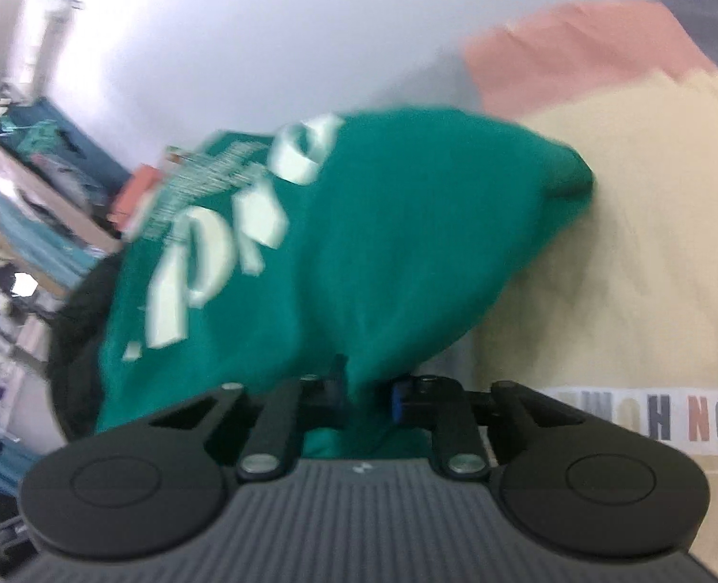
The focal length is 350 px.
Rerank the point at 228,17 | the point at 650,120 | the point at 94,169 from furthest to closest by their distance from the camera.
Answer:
the point at 94,169 → the point at 228,17 → the point at 650,120

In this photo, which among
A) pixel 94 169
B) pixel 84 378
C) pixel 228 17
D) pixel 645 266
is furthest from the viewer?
pixel 94 169

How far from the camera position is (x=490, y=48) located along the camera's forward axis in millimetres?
272

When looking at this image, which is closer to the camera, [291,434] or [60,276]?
[291,434]

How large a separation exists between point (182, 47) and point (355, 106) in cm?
91.0

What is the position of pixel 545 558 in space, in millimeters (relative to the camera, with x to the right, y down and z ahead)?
(26, 38, 34)

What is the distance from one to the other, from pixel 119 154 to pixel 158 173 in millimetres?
343

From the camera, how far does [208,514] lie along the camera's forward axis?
1.67 inches

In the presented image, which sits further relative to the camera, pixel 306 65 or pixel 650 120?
pixel 306 65

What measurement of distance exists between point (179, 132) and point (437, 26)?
1430 millimetres

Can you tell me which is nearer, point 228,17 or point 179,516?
point 179,516

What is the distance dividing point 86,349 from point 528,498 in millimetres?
836

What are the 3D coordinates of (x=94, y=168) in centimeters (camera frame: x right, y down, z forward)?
(-174.8, -79.5, 175.0)

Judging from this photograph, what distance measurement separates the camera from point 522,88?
24.5 cm

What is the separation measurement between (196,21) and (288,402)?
176.9cm

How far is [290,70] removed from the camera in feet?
4.431

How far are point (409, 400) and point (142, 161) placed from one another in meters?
2.362

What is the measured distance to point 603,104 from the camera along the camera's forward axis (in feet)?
0.706

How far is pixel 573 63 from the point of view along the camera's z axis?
0.786ft

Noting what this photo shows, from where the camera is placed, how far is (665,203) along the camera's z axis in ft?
0.506

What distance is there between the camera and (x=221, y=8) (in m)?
1.080

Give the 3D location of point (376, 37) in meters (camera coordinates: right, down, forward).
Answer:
(0.069, -1.048, 1.191)

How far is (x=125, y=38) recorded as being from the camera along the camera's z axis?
1136 millimetres
